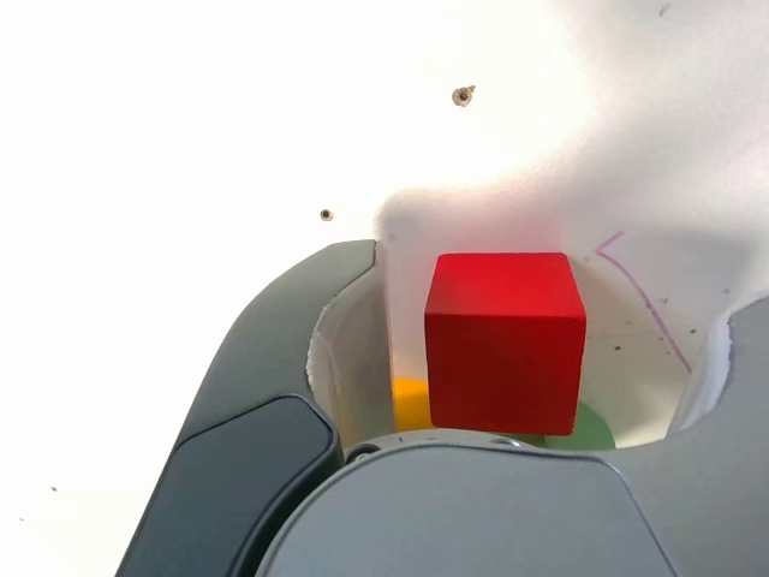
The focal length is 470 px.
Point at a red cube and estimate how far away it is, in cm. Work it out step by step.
Location: (505, 361)
Edges: (425, 344), (583, 344)
Size in the image = 583 - 425 = 158 px
Real size: about 4.0 cm
Distance = focal length * real size / size in the image = 470 * 4.0 / 158 = 11.9 cm
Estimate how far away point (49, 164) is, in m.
0.174
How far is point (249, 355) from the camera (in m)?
0.083
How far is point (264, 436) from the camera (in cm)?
6.8
